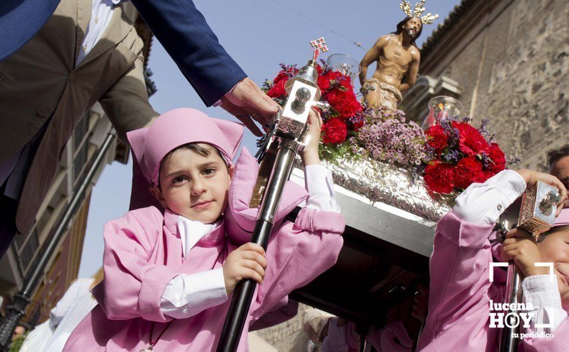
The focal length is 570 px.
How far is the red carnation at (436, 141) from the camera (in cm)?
280.2
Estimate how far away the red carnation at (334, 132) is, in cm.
263.1
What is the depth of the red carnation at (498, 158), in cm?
280.7
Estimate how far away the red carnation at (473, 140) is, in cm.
276.6
